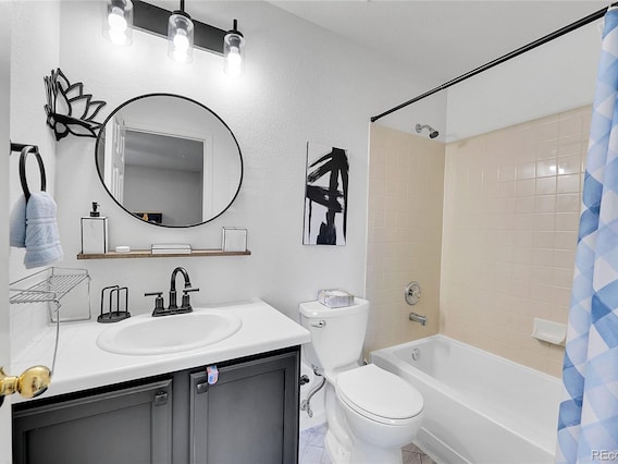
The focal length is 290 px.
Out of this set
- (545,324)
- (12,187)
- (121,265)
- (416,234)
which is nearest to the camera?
(12,187)

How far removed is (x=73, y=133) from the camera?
4.17ft

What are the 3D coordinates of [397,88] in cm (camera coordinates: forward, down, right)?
(220, -110, 68)

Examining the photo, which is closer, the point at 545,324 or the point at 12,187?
the point at 12,187

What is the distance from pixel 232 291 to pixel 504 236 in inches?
74.9

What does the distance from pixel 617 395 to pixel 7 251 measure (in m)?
1.25

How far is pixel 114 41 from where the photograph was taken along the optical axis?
131 centimetres

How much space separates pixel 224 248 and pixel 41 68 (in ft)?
3.26

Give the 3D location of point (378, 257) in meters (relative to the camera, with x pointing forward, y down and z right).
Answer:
(2.12, 0.19, 0.51)

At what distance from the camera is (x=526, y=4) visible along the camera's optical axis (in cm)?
160

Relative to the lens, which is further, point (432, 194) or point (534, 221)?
point (432, 194)

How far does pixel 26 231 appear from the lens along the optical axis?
694 millimetres

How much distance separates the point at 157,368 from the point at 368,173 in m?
1.69

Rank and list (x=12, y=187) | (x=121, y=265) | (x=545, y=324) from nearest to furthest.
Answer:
(x=12, y=187)
(x=121, y=265)
(x=545, y=324)

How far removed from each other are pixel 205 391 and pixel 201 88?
1.42 m

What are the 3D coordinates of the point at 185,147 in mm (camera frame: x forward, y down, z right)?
(1510, -438, -639)

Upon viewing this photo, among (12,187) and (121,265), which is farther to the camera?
(121,265)

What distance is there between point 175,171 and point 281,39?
3.33ft

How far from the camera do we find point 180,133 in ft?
4.91

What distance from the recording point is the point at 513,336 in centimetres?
199

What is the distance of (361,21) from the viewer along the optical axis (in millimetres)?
1795

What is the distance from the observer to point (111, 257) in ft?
4.25

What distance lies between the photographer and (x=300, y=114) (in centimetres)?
180
